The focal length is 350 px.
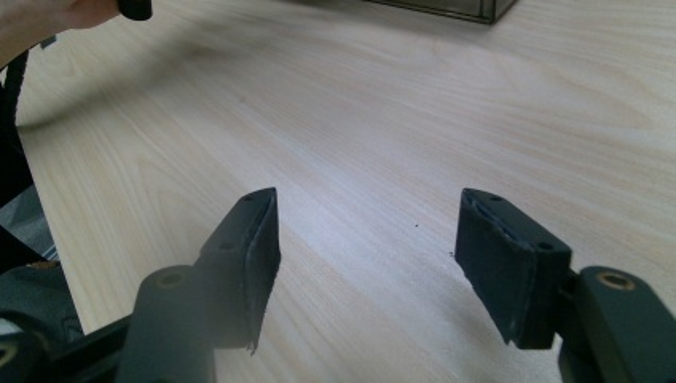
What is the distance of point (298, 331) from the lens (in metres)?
0.14

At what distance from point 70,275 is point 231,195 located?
0.10 metres

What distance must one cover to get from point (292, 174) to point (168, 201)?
0.08 m

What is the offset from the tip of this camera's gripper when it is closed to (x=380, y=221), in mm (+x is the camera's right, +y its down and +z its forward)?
(10, 7, 45)

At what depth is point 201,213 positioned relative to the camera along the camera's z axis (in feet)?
0.64

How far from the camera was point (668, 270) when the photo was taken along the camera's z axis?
11.4 cm

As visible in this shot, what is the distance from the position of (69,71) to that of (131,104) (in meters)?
0.15

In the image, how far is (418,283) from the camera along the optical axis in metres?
0.14

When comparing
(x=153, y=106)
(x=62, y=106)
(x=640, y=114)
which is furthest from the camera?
(x=62, y=106)

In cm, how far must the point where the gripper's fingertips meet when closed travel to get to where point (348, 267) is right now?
4.6

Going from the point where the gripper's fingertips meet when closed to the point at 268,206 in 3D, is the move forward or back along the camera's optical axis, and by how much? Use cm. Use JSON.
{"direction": "back", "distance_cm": 2.1}

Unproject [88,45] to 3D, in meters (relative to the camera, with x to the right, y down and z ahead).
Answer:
(-0.287, -0.168, 0.396)

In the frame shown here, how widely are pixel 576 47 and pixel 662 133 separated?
6.3 centimetres

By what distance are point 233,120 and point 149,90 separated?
115 millimetres

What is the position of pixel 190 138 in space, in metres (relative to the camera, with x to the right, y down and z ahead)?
(-0.100, -0.036, 0.236)

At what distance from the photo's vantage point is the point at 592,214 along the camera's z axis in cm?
13.1

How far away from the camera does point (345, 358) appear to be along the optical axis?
0.13 metres

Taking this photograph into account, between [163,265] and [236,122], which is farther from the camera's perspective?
[236,122]

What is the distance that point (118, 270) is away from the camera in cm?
18.9

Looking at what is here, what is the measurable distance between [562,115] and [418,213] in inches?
3.17

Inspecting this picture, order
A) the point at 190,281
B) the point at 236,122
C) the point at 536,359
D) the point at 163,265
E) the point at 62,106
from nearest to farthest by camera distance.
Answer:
1. the point at 190,281
2. the point at 536,359
3. the point at 163,265
4. the point at 236,122
5. the point at 62,106

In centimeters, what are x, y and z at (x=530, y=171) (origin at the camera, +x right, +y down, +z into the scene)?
(8.3, -0.8, 14.8)

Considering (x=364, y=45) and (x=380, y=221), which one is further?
(x=364, y=45)

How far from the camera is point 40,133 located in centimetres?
31.0

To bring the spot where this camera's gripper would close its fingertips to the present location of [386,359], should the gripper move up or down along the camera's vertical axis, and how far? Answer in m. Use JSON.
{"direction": "down", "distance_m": 0.055}

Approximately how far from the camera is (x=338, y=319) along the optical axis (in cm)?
13.9

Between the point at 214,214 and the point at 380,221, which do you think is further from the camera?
the point at 214,214
